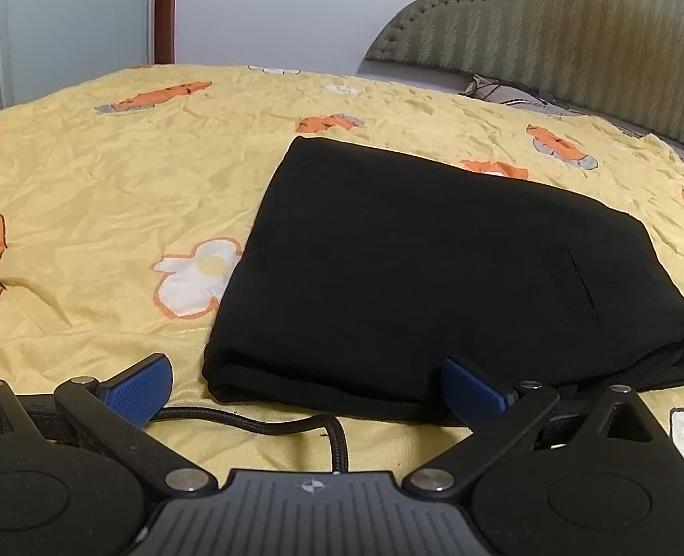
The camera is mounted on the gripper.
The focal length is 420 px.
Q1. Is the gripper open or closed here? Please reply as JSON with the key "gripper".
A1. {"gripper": "open"}

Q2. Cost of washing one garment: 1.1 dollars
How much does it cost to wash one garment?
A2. Washing one garment costs 1.1 dollars.

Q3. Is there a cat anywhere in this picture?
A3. No, there isn't.

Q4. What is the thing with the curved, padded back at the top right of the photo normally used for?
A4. It is a headboard, normally used to support your back or head at the end of a bed.

Q5. Is the spot at pixel x=19, y=147 at a shallower depth than the spot at pixel x=493, y=9? Write 1 for yes and 0 for no.
A5. 1

